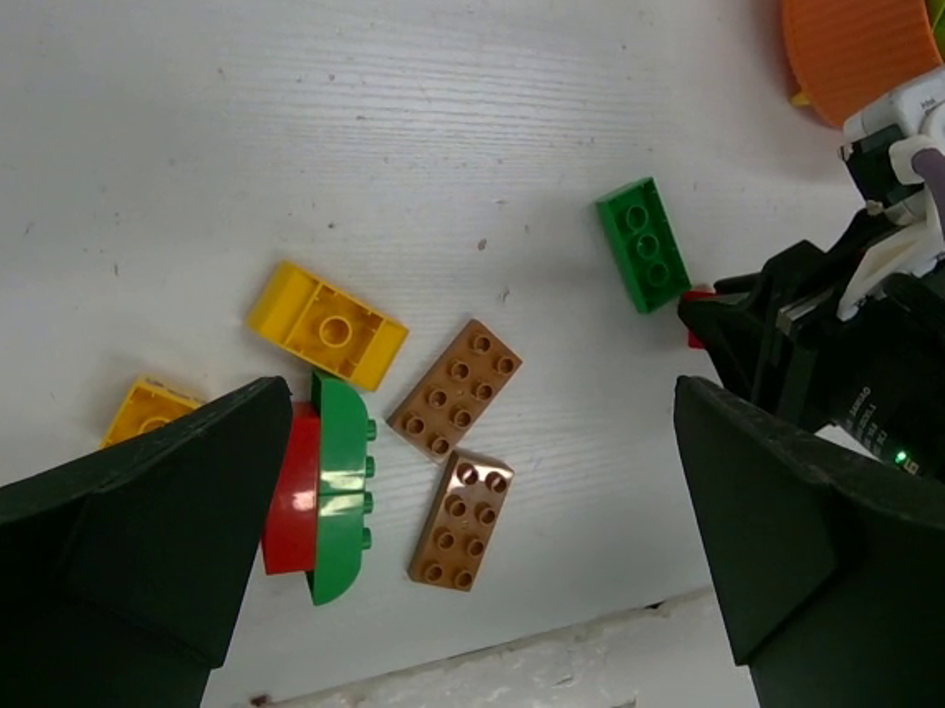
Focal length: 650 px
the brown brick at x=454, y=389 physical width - 3.3 centimetres
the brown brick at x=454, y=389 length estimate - 6.2 centimetres
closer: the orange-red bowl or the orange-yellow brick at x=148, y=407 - the orange-yellow brick
